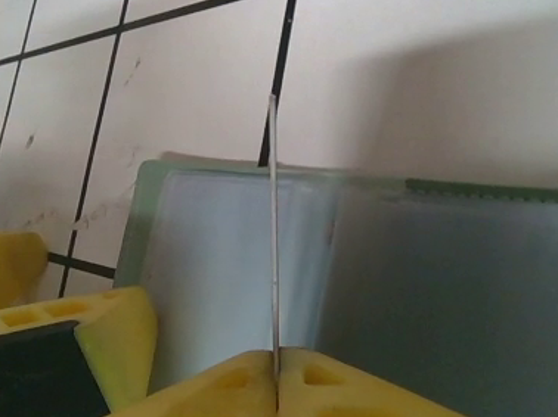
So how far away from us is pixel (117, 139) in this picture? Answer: 22.7cm
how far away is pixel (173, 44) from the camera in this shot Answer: 21.4cm
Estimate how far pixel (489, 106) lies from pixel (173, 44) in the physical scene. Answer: 12.7cm
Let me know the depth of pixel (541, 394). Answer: 10.8cm
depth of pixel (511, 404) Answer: 11.1cm
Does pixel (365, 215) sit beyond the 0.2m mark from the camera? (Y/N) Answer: N
